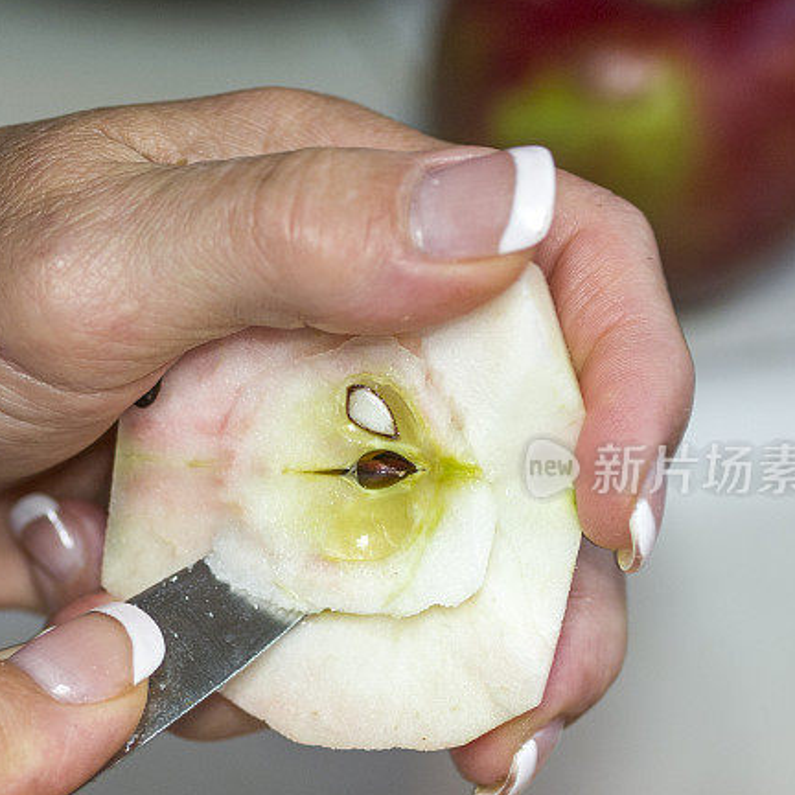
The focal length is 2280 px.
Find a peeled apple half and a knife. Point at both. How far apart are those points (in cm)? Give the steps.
Peeled apple half: at (370, 514), depth ~ 32.2 cm
Knife: at (199, 643), depth ~ 31.2 cm
Difference across the image ~ 3.0 cm
Depth difference = 32.2 - 31.2 = 1.0 cm
Total distance = sqrt(difference across the image**2 + depth difference**2) = sqrt(3.0**2 + 1.0**2) = 3.2 cm
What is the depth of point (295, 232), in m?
0.292
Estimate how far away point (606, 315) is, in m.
0.323
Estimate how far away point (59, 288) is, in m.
0.307
